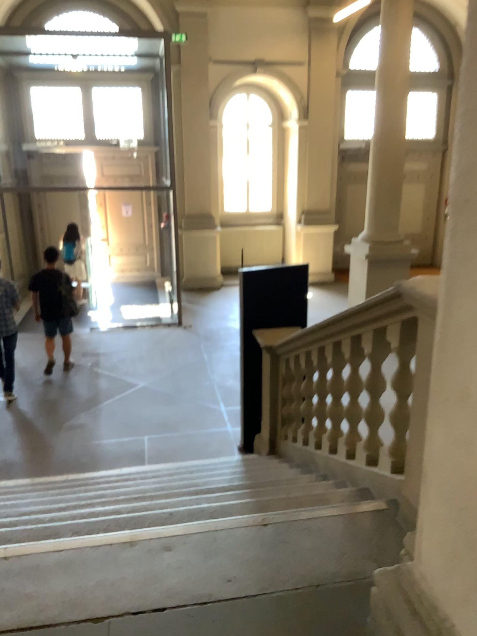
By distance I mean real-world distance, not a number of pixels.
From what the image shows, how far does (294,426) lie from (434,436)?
2857 millimetres

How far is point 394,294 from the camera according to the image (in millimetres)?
2297

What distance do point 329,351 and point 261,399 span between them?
165 cm

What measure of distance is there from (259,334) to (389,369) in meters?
2.10

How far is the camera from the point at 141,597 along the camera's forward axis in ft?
6.17

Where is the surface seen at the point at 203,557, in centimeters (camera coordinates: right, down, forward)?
(-13, 92, 206)

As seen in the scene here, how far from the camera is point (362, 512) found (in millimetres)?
2324

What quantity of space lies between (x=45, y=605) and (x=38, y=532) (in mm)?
623

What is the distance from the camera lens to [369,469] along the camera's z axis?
9.21 ft

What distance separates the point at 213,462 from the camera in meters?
3.98

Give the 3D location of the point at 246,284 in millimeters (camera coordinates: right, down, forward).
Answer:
(75, -312, 4935)

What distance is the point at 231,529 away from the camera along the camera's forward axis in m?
2.22

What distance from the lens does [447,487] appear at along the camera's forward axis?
1415 millimetres

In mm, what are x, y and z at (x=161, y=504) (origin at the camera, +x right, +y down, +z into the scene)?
(-405, 980, 2821)

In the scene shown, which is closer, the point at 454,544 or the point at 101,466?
the point at 454,544

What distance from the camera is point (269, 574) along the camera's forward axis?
197 centimetres

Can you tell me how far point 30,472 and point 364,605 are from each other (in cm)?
330

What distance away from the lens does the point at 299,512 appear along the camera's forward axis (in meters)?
2.35

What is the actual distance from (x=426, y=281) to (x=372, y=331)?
0.78 m
